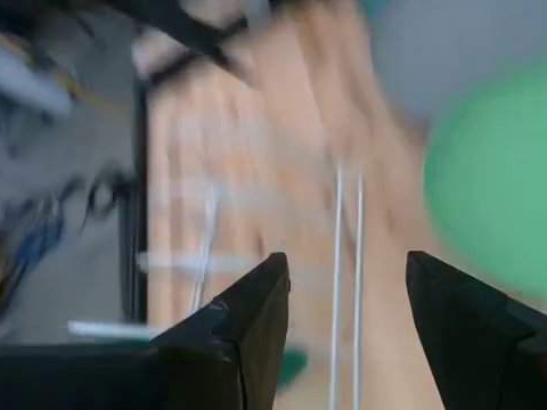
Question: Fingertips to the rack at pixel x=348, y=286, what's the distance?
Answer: 35.0 cm

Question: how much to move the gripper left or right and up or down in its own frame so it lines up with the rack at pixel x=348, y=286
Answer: 2.7 cm right, 18.7 cm down

